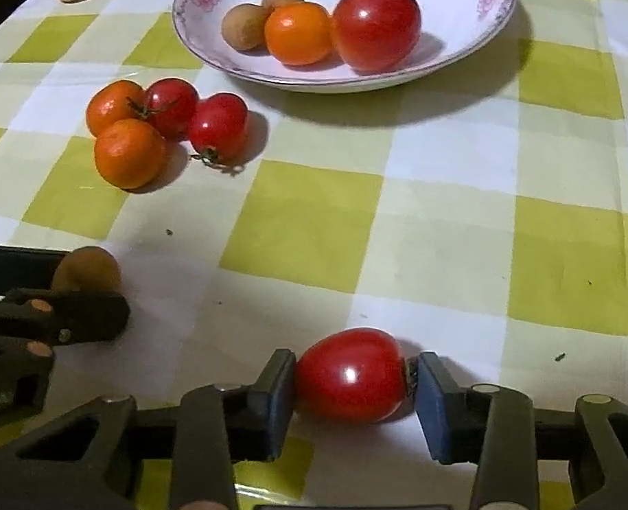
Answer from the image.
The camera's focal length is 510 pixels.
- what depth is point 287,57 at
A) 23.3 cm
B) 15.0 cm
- A)
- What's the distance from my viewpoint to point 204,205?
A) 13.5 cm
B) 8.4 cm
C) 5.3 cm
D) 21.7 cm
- D)
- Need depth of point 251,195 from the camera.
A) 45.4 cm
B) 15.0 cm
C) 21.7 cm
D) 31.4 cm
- C)
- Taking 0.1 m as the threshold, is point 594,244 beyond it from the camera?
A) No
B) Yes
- B)
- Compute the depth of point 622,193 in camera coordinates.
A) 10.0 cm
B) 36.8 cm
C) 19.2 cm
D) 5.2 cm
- C)
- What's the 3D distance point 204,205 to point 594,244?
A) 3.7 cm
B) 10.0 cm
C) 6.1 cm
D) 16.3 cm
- D)
